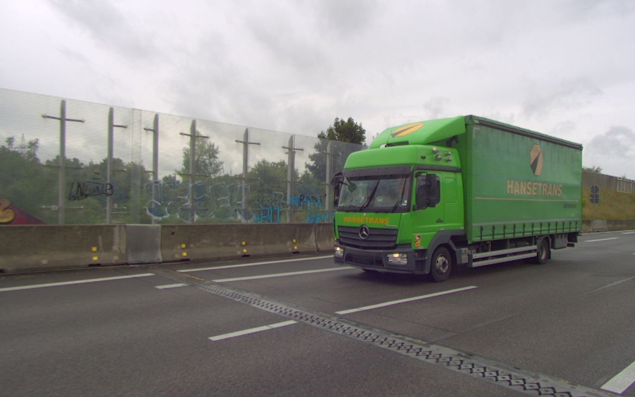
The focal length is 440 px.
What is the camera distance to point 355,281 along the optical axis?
9498 mm

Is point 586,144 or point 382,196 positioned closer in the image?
point 382,196

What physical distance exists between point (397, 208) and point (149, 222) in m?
8.49

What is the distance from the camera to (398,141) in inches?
417

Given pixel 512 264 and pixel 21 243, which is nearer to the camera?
pixel 21 243

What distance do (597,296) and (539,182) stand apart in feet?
17.3

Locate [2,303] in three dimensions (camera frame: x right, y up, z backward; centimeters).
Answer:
(-504, -162, -685)

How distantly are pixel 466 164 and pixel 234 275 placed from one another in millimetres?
6011

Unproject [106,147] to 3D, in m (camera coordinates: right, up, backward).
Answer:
(-5.81, 1.35, -11.96)

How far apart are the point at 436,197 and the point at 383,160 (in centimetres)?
152

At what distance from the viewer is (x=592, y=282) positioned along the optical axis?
31.4 ft

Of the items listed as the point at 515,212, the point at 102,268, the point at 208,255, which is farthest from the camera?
the point at 208,255

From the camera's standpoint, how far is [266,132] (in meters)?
15.5

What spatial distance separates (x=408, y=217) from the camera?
9079 millimetres

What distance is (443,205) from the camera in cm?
961

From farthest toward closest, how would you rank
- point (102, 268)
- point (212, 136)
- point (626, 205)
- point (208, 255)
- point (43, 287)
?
point (626, 205) → point (212, 136) → point (208, 255) → point (102, 268) → point (43, 287)

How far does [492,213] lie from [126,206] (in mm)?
9851

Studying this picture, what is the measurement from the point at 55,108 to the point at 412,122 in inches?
356

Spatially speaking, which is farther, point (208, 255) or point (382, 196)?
point (208, 255)

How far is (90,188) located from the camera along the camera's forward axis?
11.7 metres

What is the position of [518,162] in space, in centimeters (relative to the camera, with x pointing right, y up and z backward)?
(535, 91, -1172)

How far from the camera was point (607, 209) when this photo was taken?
1991 inches

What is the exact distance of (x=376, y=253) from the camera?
9685 mm
